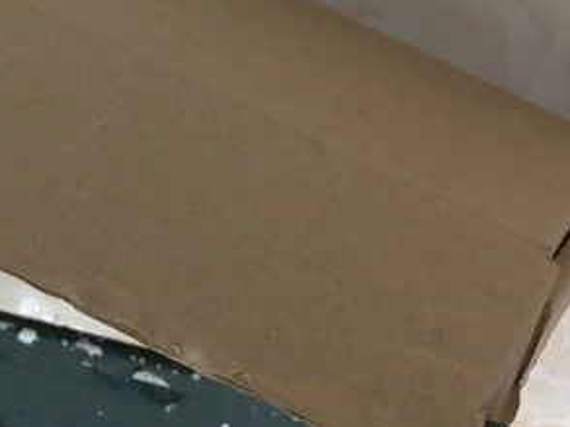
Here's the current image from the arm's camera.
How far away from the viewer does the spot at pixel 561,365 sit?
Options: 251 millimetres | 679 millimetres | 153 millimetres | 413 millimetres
251 millimetres
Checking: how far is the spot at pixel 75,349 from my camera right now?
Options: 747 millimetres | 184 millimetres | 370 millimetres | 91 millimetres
370 millimetres
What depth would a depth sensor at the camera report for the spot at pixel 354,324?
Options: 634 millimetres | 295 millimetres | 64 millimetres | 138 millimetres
138 millimetres
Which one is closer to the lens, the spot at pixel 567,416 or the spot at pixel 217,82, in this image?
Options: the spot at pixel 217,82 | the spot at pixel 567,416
the spot at pixel 217,82
